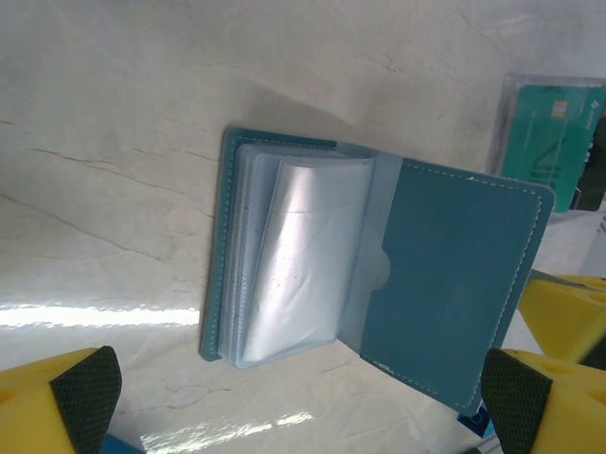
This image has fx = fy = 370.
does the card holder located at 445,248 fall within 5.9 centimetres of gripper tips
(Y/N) N
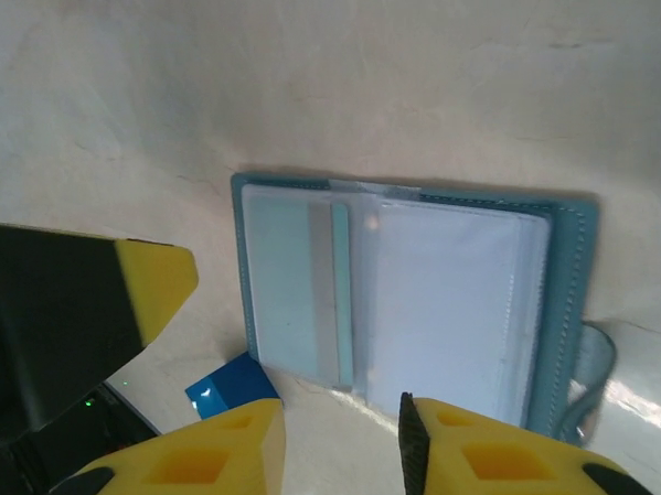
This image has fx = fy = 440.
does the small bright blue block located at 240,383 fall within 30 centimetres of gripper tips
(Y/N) Y
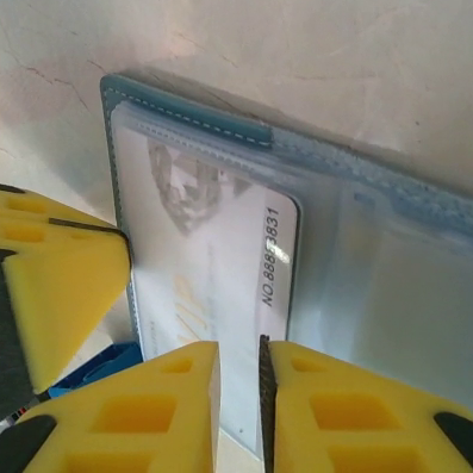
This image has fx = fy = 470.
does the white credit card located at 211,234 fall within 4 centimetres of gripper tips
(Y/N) Y
